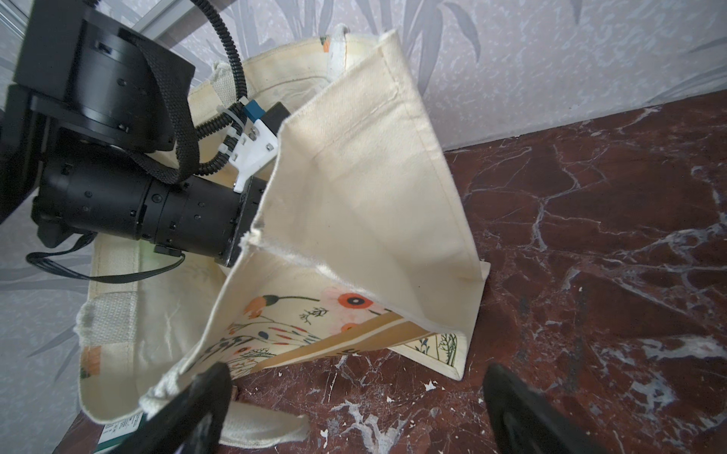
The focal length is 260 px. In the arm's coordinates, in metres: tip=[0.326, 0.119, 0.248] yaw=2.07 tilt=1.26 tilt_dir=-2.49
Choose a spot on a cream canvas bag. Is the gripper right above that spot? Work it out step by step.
Cream canvas bag: pixel (374, 196)
Where the gripper would land: (459, 447)
Offset right in the picture ≈ 0.005 m (as if seen from straight overhead; perspective puts the point's pixel left of the landing spot)
Offset up in the picture ≈ 0.114 m
Picture right, in the arm's axes = (cos(yaw), sin(yaw)) = (cos(2.07), sin(2.07)) = (-0.479, 0.878)
Picture up, in the arm's axes = (-sin(yaw), cos(yaw)) = (-0.878, -0.479)
Move = offset right * picture right + offset up * picture up = 0.005 * (-0.479, 0.878) + 0.114 * (-0.878, -0.479) = (-0.102, -0.050) m
Target = tip + move = (0.326, 0.119) + (-0.102, -0.050) = (0.224, 0.069) m
Distance to move = sqrt((-0.102)^2 + (-0.050)^2) = 0.114 m
Lined up (within 0.02 m)? 0.114 >= 0.02, so no
